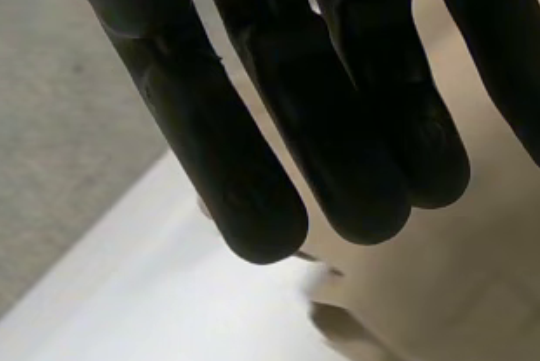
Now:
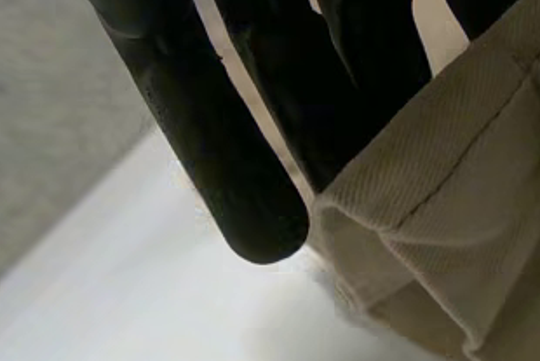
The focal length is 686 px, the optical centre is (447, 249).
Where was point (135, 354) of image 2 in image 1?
[214, 320]
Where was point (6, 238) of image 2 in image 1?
[79, 205]
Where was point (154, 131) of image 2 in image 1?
hidden
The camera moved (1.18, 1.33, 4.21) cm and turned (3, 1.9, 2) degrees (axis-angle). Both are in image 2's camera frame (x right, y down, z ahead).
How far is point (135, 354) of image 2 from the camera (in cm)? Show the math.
In image 1: (214, 320)
Lens distortion: small
Without the rotation = (214, 320) rotated by (-3, -1.9, -2) degrees = (190, 366)
Disparity in x = 190 - 135 = 55 px
Pixels from centre = 190 - 447 = -257 px
Depth = (focal length · move right - pixels from centre · move ahead) / disparity = (686 · 1.18 - (-257) · 4.21) / 55 = (809.48 - (-1081.97)) / 55 = 1891.45 / 55 = 34.4 cm
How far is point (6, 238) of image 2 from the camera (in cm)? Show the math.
In image 1: (79, 205)
Lens distortion: too large to triangulate
Estimated depth ≈ 55.3 cm
